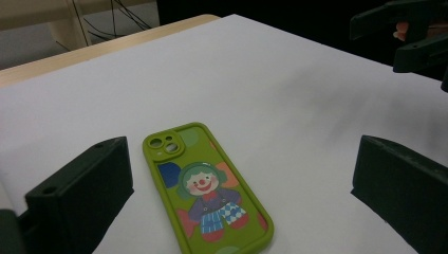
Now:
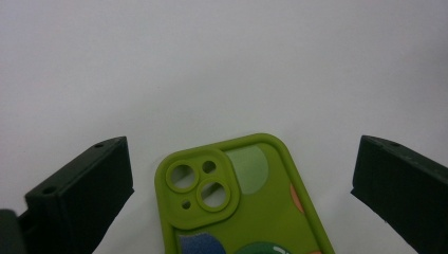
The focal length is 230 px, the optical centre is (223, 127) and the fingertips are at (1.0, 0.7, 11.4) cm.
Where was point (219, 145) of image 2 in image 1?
[173, 129]
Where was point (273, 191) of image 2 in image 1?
[201, 144]
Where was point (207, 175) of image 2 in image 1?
[168, 141]
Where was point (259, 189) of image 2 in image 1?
[194, 144]
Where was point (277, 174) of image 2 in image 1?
[202, 138]
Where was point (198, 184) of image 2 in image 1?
[163, 144]
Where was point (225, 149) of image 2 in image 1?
[177, 130]
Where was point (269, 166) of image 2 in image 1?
[199, 135]
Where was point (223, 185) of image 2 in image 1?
[176, 144]
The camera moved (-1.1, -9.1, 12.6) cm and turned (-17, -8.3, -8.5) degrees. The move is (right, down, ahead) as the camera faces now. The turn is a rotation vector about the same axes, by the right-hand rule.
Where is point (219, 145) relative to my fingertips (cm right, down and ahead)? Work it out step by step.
Same point in image 1: (173, 129)
Lens distortion: small
With the camera's turn undone = (173, 129) rotated by (17, 8.3, 8.5) degrees = (211, 54)
Shift in y = 54 - 145 = -91 px
Pixels from centre = 54 - 127 = -73 px
Depth = (focal length * move down - pixels from centre * move ahead) / shift = (230 * (-9.1) - (-73) * 12.6) / (-91) = (-2093 - (-919.8)) / (-91) = -1173.2 / (-91) = 12.9 cm
Right of the camera = (x - centre x) * depth / focal length = (219 - 223) * 12.9 / 230 = -0.2 cm
Down from the camera = (y - centre y) * depth / focal length = (145 - 127) * 12.9 / 230 = 1.0 cm
Offset = (right, down, depth) - fingertips = (-0.2, 1.0, 12.9) - (1.0, 0.7, 11.4) = (-1.2, 0.3, 1.5) cm
Would the fingertips close on that exact spot? maybe
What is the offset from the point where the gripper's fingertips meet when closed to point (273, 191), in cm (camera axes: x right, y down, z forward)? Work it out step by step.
Same point in image 1: (201, 144)
Lens distortion: small
With the camera's turn undone = (201, 144) rotated by (17, 8.3, 8.5) degrees = (237, 74)
Shift in y = 74 - 191 = -117 px
Pixels from centre = 74 - 127 = -53 px
Depth = (focal length * move down - pixels from centre * move ahead) / shift = (230 * (-9.1) - (-53) * 12.6) / (-117) = (-2093 - (-667.8)) / (-117) = -1425.2 / (-117) = 12.2 cm
Right of the camera = (x - centre x) * depth / focal length = (273 - 223) * 12.2 / 230 = 2.7 cm
Down from the camera = (y - centre y) * depth / focal length = (191 - 127) * 12.2 / 230 = 3.4 cm
Offset = (right, down, depth) - fingertips = (2.7, 3.4, 12.2) - (1.0, 0.7, 11.4) = (1.7, 2.7, 0.8) cm
Would the fingertips close on that exact spot? no
